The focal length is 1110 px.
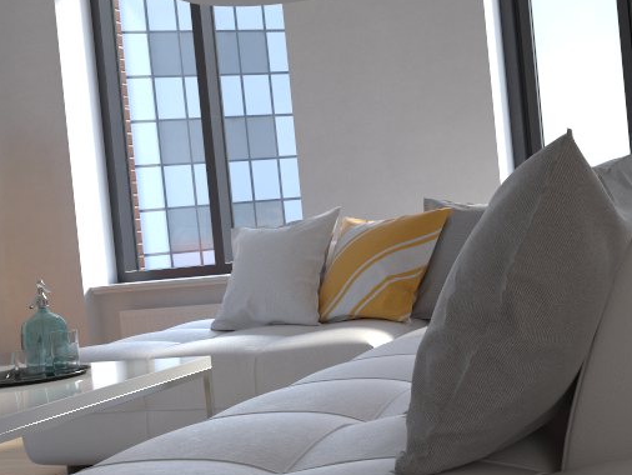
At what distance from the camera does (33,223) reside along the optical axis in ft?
19.9

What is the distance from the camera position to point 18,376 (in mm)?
3096

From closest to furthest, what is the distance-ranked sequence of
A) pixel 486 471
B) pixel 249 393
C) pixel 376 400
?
pixel 486 471 → pixel 376 400 → pixel 249 393

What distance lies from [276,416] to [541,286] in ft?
2.63

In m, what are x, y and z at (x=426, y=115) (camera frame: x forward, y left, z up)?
(5.20, -0.52, 0.57)

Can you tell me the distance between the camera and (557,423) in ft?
5.97

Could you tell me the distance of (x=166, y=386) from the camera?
9.65ft

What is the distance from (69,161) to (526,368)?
190 inches

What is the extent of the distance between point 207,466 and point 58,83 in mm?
4598

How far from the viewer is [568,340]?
143 cm

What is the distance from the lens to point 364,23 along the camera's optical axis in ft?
17.4

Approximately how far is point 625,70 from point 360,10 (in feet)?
4.26

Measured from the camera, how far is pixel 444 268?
399 centimetres

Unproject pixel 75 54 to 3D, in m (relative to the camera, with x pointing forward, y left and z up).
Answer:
(6.08, 1.30, 0.99)

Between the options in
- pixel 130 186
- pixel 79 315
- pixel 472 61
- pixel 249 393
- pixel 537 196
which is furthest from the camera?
pixel 130 186

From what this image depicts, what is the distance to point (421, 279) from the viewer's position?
4.03m

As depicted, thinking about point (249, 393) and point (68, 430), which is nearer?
point (249, 393)

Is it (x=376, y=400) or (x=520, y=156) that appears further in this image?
(x=520, y=156)

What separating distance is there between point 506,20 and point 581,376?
4.07 meters

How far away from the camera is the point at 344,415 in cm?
210

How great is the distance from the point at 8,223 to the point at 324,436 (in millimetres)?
4596

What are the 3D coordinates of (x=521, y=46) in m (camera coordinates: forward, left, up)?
(5.46, -1.02, 0.94)
